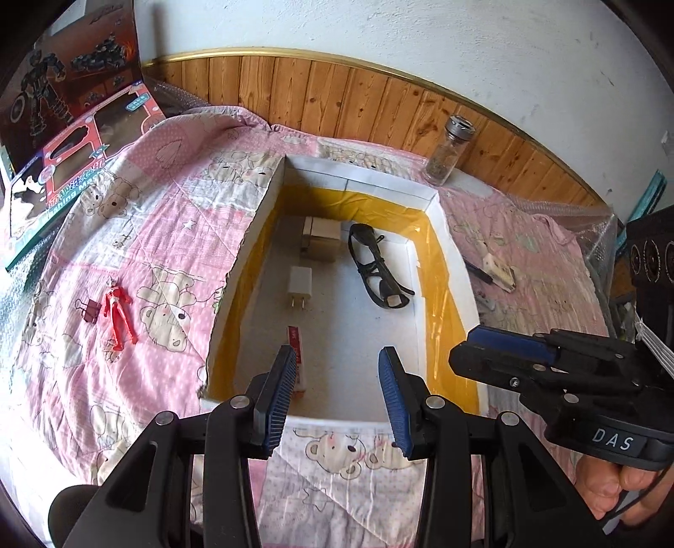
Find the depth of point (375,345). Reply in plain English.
Point (375,345) appears at a camera distance of 320 mm.
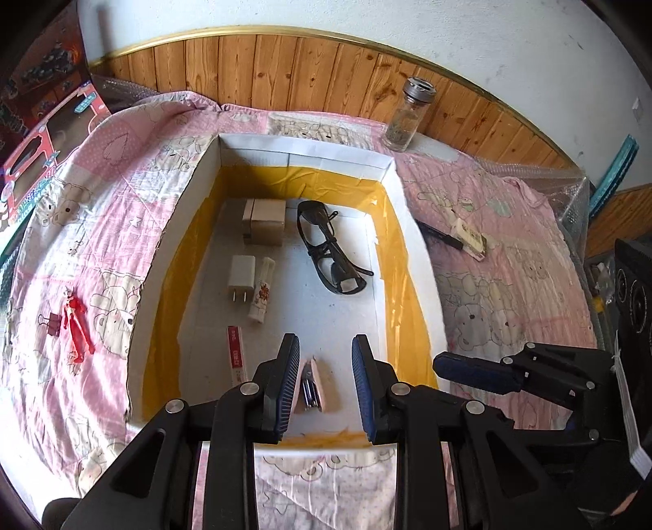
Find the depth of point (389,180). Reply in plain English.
Point (389,180) appears at a camera distance of 292 mm.
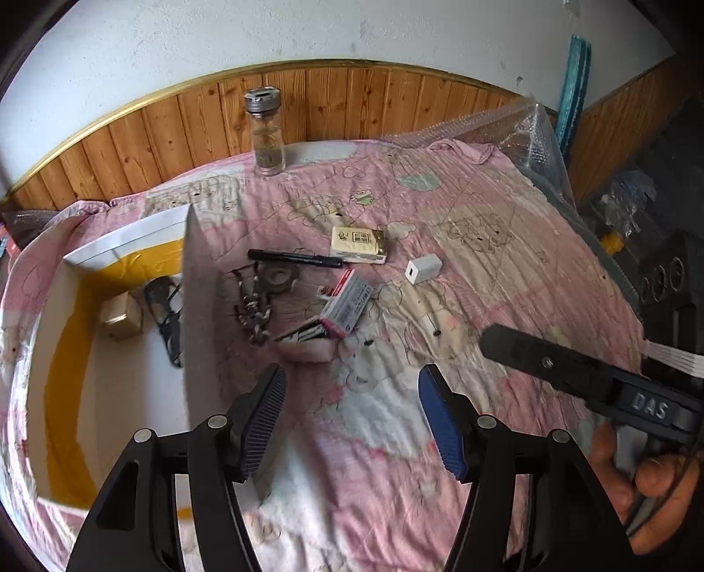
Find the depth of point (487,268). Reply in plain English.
Point (487,268) appears at a camera distance of 387 mm.
